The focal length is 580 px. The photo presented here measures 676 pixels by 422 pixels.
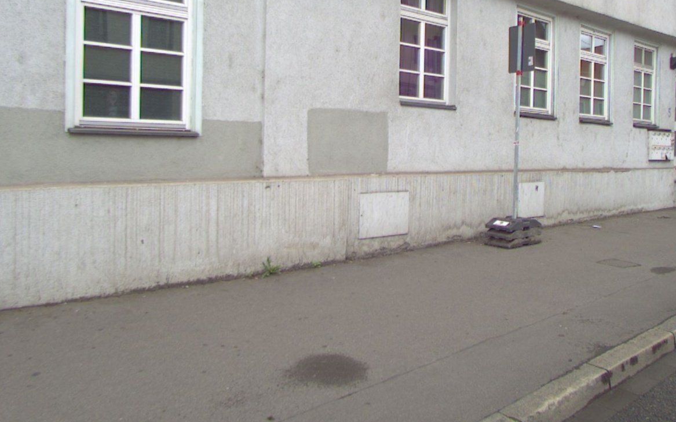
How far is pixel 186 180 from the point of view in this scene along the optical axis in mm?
5498

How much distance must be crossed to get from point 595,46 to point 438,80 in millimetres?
4126

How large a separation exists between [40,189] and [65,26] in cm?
133

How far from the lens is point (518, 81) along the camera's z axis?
8.59 metres

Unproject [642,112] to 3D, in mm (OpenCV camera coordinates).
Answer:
(6289, -1949, 11567)

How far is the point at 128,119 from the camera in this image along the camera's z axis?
527cm

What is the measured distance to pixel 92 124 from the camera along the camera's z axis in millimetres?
5076

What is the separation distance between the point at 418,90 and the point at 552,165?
322 cm

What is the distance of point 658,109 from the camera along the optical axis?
1196 cm

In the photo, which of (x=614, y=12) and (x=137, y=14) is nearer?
(x=137, y=14)

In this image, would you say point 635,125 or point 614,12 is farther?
point 635,125

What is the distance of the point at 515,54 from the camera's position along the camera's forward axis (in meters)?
7.76

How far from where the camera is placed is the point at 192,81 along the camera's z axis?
5.59 meters

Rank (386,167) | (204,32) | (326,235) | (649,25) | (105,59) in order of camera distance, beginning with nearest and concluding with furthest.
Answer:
(105,59) < (204,32) < (326,235) < (386,167) < (649,25)

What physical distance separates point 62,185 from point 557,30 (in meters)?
8.01

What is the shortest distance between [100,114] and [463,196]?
15.7ft

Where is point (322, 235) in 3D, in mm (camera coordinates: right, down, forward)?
(-161, 254, 6398)

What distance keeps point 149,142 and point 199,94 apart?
2.25 ft

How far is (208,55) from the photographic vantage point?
5.58 m

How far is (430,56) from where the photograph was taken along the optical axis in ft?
26.2

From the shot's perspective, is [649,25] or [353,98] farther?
[649,25]

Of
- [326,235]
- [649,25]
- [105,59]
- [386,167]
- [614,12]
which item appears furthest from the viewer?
[649,25]

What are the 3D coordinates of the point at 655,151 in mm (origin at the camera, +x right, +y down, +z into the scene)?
(6559, -1169, 11641)
